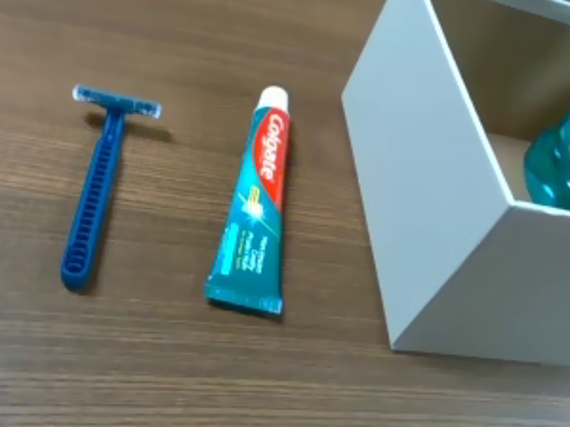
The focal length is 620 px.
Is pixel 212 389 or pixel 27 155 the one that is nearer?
pixel 212 389

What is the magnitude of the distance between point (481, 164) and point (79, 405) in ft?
0.566

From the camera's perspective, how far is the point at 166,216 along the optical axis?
29.7cm

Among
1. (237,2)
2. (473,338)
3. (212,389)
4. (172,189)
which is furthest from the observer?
(237,2)

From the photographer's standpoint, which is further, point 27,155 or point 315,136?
point 315,136

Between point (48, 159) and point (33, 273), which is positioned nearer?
point (33, 273)

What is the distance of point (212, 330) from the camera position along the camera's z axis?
26.3 centimetres

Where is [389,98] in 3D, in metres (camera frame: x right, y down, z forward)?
(0.055, -0.060, 0.323)

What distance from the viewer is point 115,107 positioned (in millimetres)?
318

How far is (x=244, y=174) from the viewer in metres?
0.308

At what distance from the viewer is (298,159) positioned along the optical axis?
353mm

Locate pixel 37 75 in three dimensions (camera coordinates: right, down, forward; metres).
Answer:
(-0.132, -0.074, 0.335)

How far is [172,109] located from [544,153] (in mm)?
232

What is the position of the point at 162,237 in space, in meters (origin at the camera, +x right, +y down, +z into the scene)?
(-0.056, 0.011, 0.288)

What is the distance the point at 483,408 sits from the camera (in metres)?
0.278

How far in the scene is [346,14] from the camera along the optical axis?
19.13 inches

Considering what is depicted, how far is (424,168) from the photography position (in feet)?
0.898

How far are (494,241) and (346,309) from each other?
0.089 metres

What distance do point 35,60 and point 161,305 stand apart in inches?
6.64

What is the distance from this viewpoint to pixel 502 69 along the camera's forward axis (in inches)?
15.47

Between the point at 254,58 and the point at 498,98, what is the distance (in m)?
0.164

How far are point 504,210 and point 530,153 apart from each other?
216 mm

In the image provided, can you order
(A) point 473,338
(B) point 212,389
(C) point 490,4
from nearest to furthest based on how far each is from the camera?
(B) point 212,389 → (A) point 473,338 → (C) point 490,4
